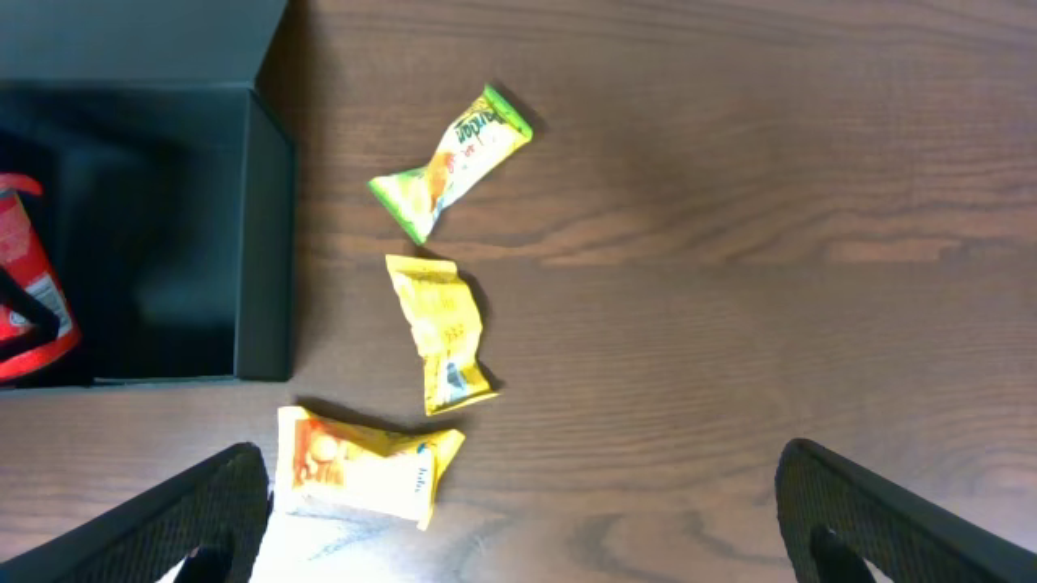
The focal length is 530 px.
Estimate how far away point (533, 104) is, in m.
0.421
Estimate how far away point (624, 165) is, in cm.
41.7
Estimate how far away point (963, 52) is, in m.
0.459
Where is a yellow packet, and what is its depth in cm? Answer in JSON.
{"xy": [433, 292], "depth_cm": 35.7}
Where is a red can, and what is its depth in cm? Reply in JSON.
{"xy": [26, 268], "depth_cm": 28.9}
